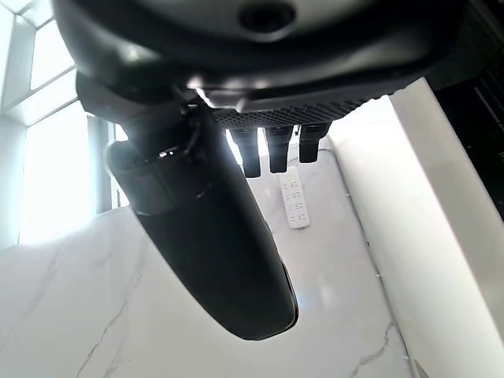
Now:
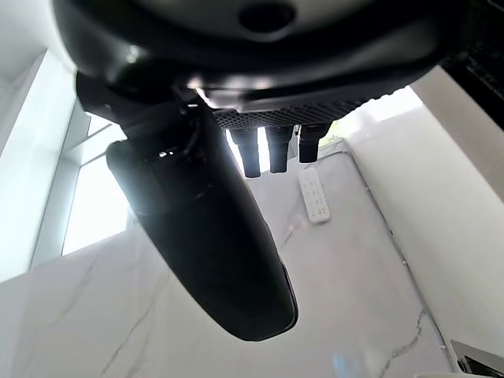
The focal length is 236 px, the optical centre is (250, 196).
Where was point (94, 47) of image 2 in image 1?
on the gripper
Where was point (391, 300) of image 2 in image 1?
[363, 311]
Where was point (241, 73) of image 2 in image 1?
on the gripper
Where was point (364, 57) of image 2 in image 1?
on the gripper
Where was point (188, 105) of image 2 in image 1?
on the gripper
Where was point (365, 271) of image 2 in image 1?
[340, 281]
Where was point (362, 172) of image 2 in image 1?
[346, 177]
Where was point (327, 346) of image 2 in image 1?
[301, 351]
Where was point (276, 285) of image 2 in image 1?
on the gripper
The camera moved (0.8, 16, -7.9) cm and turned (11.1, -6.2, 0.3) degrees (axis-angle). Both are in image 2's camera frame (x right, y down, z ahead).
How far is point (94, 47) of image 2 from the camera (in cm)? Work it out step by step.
Same point in image 1: it moves with the camera, so can't triangulate
Estimated depth ≈ 4.3 cm
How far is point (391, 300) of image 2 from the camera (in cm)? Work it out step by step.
Same point in image 1: (363, 311)
Lens distortion: small
Without the rotation = (363, 311) rotated by (-11.1, 6.2, -0.3) degrees = (415, 384)
Shift in y = 384 − 300 = 84 px
Pixels from centre = 384 − 196 = 188 px
Depth = (focal length × move down − pixels from centre × move ahead) ÷ shift = (236 × 16 − 188 × (-7.9)) ÷ 84 = (3776 − (-1485.2)) ÷ 84 = 5261.2 ÷ 84 = 62.6 cm
